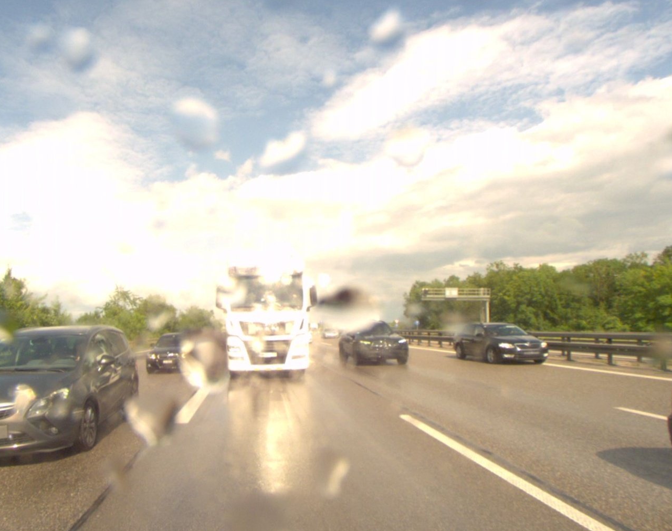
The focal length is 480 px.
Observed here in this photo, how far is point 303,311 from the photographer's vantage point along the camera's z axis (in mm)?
13876

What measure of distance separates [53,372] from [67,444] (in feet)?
8.32

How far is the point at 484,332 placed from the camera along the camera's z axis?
765 inches

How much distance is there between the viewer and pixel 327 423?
26.1 feet

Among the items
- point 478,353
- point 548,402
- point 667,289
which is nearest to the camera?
point 548,402

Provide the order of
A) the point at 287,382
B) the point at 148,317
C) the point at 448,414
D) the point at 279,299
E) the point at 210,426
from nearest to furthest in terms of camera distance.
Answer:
1. the point at 210,426
2. the point at 448,414
3. the point at 287,382
4. the point at 279,299
5. the point at 148,317

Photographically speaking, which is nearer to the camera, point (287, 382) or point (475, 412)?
point (475, 412)

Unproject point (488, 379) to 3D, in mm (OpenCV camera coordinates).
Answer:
(4017, 3187, 13747)

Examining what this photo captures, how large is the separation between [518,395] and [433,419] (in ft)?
11.0

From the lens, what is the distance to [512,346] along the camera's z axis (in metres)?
17.4

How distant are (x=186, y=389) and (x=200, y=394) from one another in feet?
3.42

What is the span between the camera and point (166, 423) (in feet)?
25.6

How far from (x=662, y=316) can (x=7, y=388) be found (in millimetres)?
64745

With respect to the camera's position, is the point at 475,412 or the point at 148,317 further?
the point at 148,317

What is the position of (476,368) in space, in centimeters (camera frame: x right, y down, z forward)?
(455, 355, 1692)

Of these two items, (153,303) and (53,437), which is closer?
(53,437)

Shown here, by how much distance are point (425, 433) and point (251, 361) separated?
24.2ft

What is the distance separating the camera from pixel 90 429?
561 centimetres

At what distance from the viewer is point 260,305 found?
15725 mm

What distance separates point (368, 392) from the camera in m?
11.4

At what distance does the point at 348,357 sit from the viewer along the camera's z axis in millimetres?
18877

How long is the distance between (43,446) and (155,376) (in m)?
11.5

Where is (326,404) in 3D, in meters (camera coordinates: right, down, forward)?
(-0.25, 2.91, 9.86)
